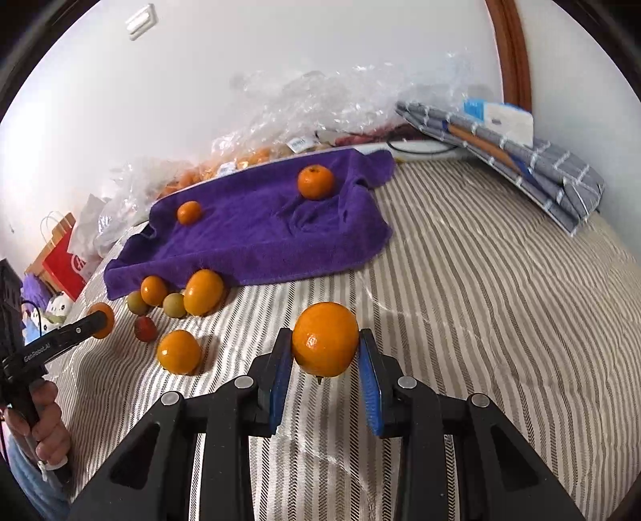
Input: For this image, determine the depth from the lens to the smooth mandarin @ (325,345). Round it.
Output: 10cm.
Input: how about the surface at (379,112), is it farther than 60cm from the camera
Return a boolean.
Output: False
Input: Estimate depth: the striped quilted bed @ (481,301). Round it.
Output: 14cm.
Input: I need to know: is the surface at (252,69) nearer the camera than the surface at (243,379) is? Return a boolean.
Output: False
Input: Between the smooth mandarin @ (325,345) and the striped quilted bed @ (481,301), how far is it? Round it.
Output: 12cm.
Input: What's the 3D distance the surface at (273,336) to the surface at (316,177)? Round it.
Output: 18cm.
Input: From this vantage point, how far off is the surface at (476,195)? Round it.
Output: 23cm.
